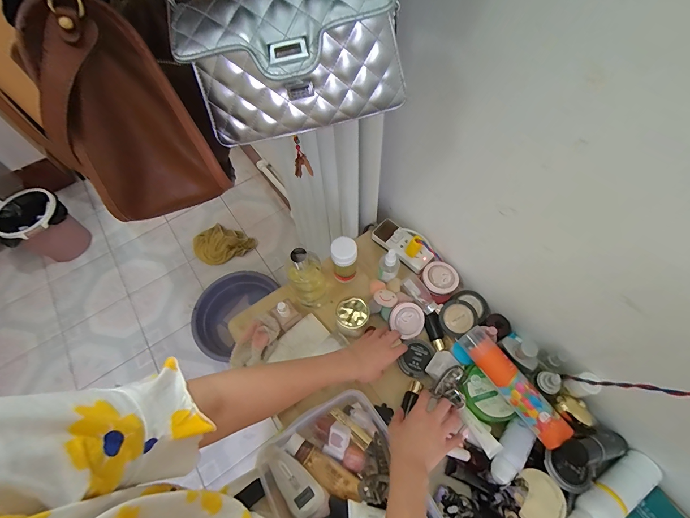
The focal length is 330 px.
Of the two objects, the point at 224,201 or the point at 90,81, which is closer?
the point at 90,81

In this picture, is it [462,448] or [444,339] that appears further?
[444,339]

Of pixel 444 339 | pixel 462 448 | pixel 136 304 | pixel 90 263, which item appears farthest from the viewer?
pixel 90 263

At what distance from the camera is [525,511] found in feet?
1.589

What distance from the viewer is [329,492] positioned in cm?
50.3

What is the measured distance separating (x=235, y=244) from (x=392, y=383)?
50.27 inches

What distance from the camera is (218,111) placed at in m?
0.348

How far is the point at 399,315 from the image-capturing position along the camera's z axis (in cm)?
63.9

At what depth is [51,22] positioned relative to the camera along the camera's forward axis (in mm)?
251

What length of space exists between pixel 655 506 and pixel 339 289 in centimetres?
62.5

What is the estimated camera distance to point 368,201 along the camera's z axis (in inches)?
29.52

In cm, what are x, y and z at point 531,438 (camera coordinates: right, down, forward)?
(29.9, 28.7, 52.4)

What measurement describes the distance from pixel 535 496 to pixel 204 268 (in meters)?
1.527

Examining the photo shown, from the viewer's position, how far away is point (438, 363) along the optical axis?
597 mm

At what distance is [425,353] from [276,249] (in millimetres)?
1048

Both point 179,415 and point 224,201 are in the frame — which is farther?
point 224,201

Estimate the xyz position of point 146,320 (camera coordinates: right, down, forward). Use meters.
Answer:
(-0.899, 0.280, 1.483)

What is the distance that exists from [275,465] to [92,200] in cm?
218.7

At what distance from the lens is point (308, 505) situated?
1.631ft

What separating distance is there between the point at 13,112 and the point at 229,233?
4.884 feet

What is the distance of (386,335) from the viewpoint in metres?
0.593

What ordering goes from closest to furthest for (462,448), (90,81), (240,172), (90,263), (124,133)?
(90,81) < (124,133) < (462,448) < (90,263) < (240,172)

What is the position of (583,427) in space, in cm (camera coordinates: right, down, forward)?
(37.7, 26.7, 51.8)
